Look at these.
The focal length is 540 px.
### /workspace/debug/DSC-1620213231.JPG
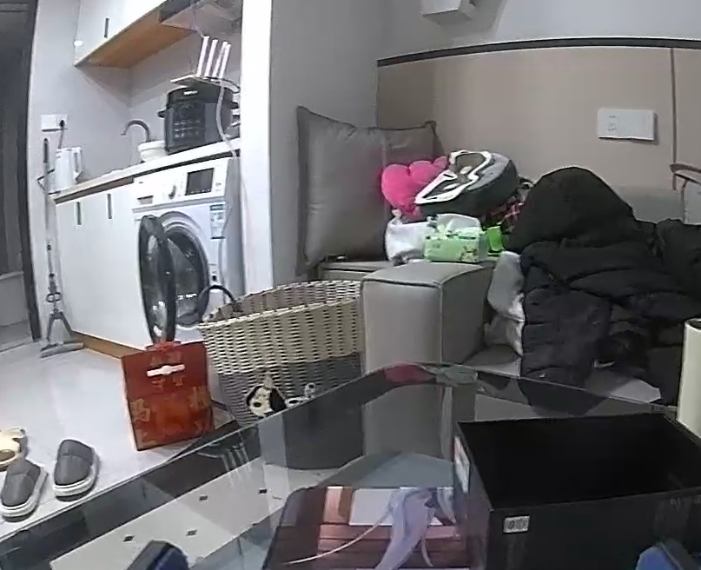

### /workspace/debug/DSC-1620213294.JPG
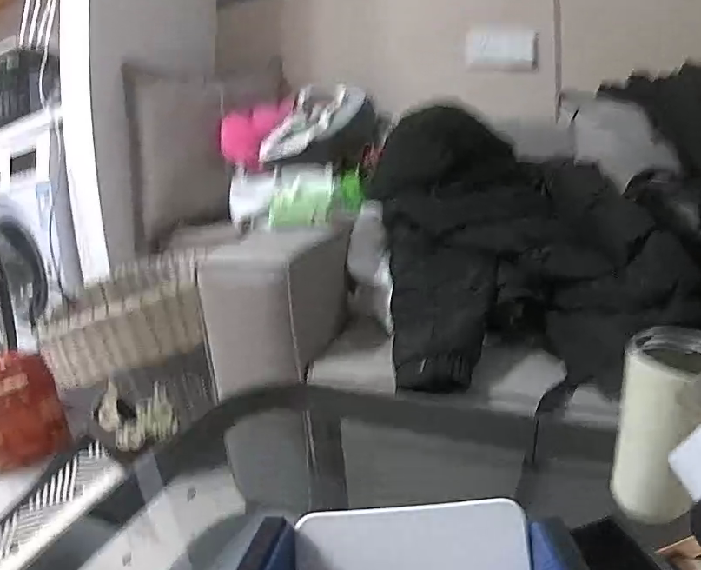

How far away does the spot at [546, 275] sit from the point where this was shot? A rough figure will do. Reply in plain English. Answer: Somewhere near 3 ft.
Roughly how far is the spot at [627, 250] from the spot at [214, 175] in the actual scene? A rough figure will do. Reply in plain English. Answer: 3 ft or so.
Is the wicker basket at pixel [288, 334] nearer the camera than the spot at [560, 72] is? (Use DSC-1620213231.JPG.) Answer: Yes.
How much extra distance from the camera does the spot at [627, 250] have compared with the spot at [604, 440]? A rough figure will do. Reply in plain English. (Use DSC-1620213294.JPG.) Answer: 1 ft.
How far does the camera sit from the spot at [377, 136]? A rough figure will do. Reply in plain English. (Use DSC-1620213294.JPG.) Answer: It's about 4 ft away.
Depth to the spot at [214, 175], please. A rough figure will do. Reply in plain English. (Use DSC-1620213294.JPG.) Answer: Approximately 4 ft.
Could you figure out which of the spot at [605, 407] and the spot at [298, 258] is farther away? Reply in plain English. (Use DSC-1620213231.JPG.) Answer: Looks like the spot at [298, 258].
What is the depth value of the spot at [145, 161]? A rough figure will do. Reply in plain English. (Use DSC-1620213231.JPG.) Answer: Maybe 7 ft.
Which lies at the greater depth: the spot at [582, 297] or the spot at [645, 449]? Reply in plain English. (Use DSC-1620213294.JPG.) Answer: The more distant is the spot at [582, 297].
